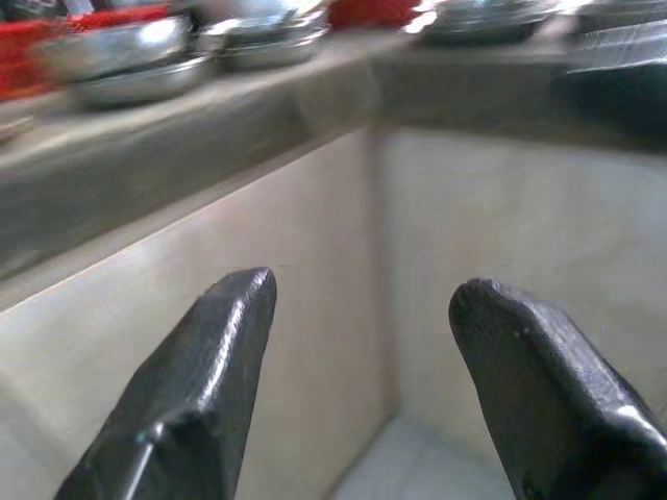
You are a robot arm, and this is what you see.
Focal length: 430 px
Input: Looking at this photo, what's the depth of point (392,325)? [inches] Just the number.
Output: 31.6
Input: Point (230,93) vs point (32,410), which is nearer the lens?
Output: point (32,410)
Input: Give me the range from the camera to point (248,241). [inches] Just the number.
Output: 21.1
Input: From this vantage point, how far off is point (213,331)? [inches] Just the number.
Output: 2.7
Input: Can you tell how far point (523,279) is from the camera? [inches] Just the number.
Output: 22.8
Input: Depth to point (169,33), please. [inches] Just the number.
Output: 17.7
